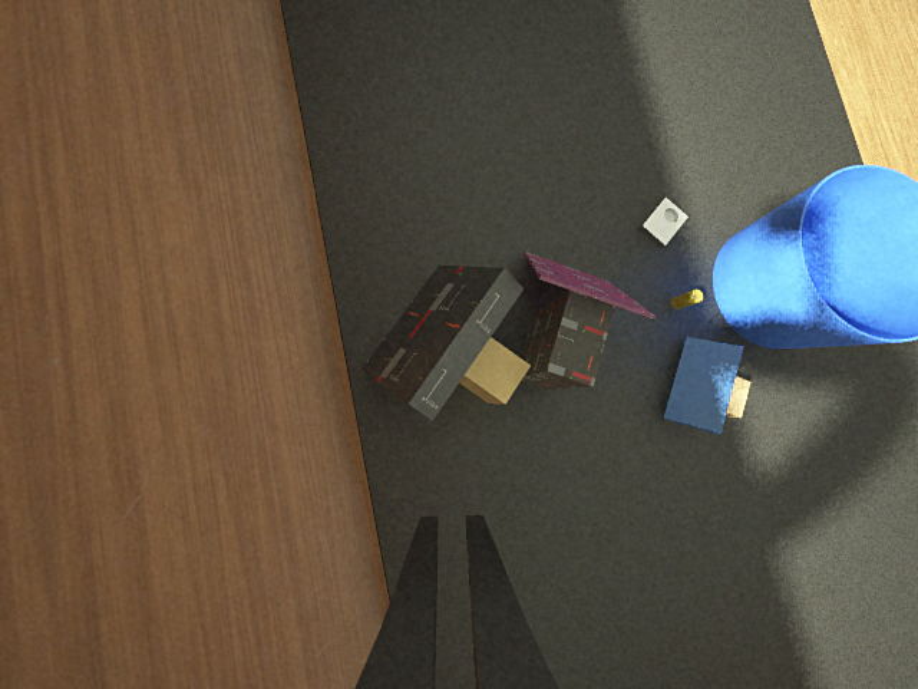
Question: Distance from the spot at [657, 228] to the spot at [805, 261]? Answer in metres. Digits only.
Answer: 0.257

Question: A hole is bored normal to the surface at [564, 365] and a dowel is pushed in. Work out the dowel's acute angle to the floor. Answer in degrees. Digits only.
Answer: 90

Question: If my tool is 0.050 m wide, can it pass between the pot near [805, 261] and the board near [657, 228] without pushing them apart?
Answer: Yes.

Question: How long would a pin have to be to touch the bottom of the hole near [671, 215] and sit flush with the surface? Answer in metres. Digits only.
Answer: 0.009

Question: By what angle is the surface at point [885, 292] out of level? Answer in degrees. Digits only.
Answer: 86

